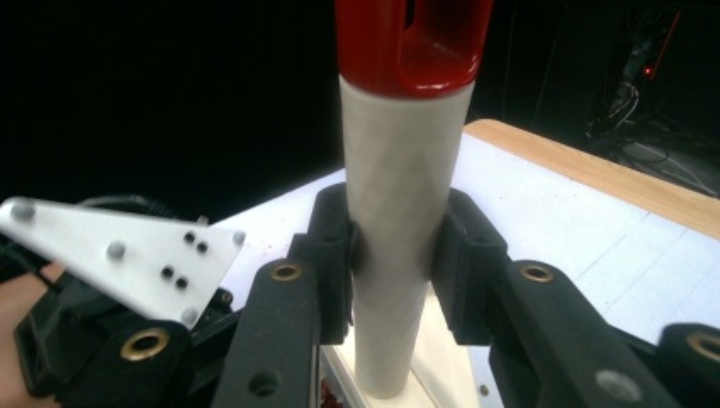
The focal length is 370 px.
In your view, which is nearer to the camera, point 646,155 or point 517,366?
point 517,366

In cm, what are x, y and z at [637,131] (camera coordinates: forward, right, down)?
(161.8, 123.6, -32.5)

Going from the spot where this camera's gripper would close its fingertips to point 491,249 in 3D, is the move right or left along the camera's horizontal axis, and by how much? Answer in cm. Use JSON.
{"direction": "right", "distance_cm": 1.8}

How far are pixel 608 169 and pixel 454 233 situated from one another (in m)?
0.46

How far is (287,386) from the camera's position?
0.05 metres

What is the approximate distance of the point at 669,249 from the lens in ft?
1.03

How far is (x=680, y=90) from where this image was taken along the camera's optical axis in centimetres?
148.0

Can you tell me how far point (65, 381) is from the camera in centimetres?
14.6

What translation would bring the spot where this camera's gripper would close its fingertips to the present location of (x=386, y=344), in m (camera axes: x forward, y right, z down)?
(0.003, 0.000, 0.035)

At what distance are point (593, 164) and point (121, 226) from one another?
0.50 metres

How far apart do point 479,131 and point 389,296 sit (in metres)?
0.50

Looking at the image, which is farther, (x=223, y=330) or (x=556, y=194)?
(x=556, y=194)

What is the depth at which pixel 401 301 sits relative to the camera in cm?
9.9

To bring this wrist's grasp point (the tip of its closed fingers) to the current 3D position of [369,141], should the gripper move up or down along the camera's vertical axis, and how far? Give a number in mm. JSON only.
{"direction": "up", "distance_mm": 20}

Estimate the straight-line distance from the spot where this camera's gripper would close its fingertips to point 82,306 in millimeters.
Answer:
121

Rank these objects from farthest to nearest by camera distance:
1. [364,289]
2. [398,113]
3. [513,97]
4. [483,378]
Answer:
[513,97] > [483,378] > [364,289] > [398,113]

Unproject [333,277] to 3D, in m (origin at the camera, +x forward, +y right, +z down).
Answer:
(0.079, -0.005, 0.016)

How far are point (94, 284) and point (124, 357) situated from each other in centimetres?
8.5

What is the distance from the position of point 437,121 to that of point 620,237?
1.145 ft

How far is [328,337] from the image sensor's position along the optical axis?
8.4 cm

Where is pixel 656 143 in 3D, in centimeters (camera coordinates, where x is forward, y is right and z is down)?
(161.7, 131.8, -27.2)

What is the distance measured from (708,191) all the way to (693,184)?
61 millimetres

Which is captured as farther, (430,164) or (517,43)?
(517,43)

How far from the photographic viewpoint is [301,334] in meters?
0.06

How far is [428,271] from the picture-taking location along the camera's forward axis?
0.317 ft

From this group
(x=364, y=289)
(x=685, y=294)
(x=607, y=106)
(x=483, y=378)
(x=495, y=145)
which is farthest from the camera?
(x=607, y=106)

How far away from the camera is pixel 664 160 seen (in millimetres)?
1551
